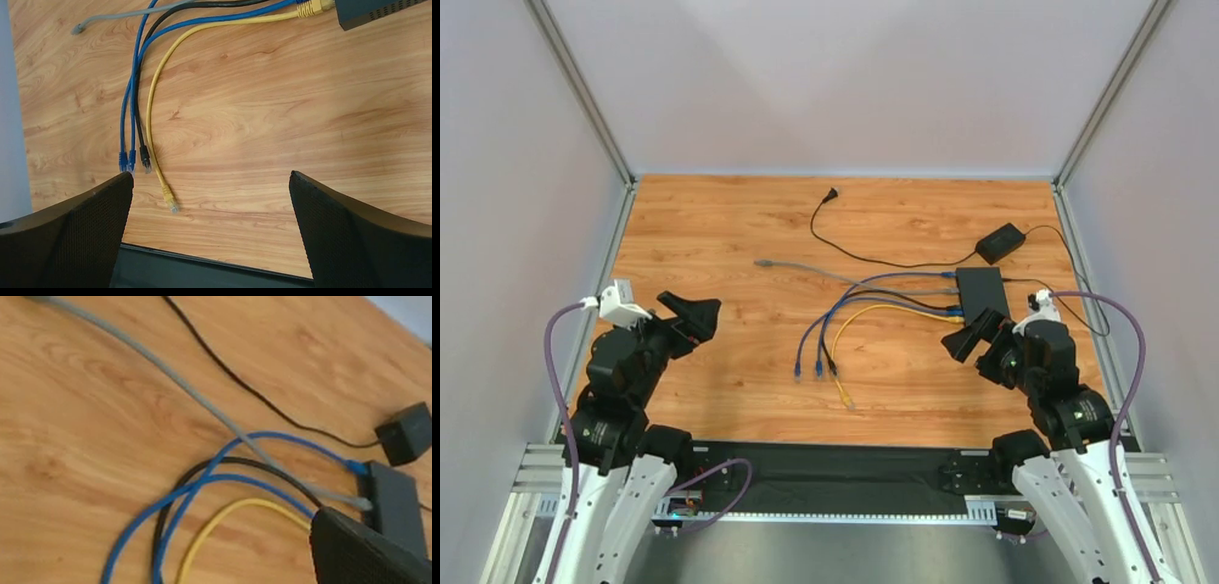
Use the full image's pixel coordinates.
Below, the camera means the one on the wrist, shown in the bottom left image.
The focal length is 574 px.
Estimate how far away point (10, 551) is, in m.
0.38
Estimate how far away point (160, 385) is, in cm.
51.6
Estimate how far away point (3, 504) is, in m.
0.38
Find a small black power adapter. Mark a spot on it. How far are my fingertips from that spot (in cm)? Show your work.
Where the fingertips would meet: pixel (147, 519), depth ≈ 14.9 cm
Small black power adapter: pixel (406, 434), depth ≈ 72.9 cm
Ahead = object depth - fingertip depth = 72.9 - 14.9 = 58.0 cm
Right of the fingertips ≈ 32.7 cm
Down from the fingertips ≈ -2.9 cm
Straight-line distance = √(ahead² + right² + down²) = √(58.0² + 32.7² + (-2.9)²) = 66.6 cm
